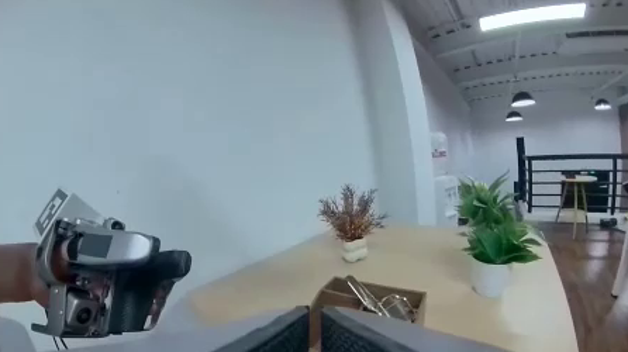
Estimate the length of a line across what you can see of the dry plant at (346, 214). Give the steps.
Real span ≈ 18.6 cm
Opposite edges: (328, 224), (375, 199)
Apparent span = √((375 - 328)² + (224 - 199)²) = 53 px
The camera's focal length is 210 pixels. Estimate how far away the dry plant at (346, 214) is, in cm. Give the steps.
Distance from the camera = focal length · real span / apparent span = 210 · 18.6 / 53 = 73.7 cm
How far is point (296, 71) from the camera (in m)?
1.038
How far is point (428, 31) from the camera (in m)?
2.414
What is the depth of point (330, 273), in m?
0.699
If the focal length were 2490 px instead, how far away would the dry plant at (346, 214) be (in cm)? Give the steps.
Distance from the camera = focal length · real span / apparent span = 2490 · 18.6 / 53 = 873.8 cm
